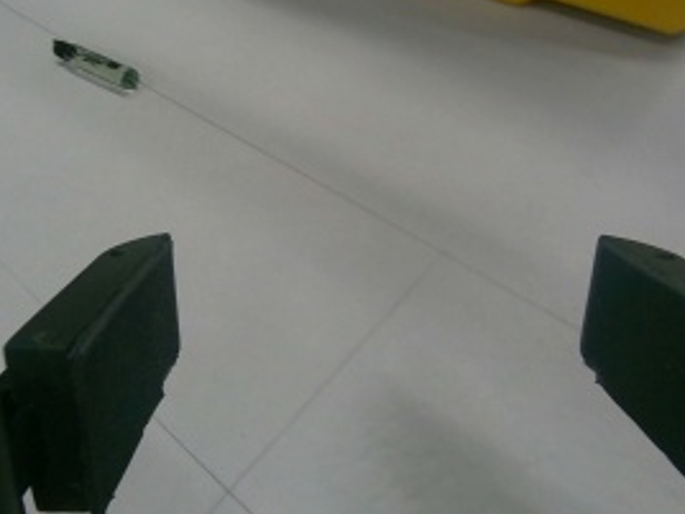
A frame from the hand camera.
Query: How much distance separates the camera from the surface at (653,154)? Measure in m.
Result: 0.201
Query: What is the distance between the camera and the surface at (374,384)? Measure in m.
Result: 0.156
Query: Give me the depth of the surface at (6,8). Measure in m.
Result: 0.292
Query: How far is the surface at (374,384) away from the surface at (154,300)? Measure in m.
Result: 0.085
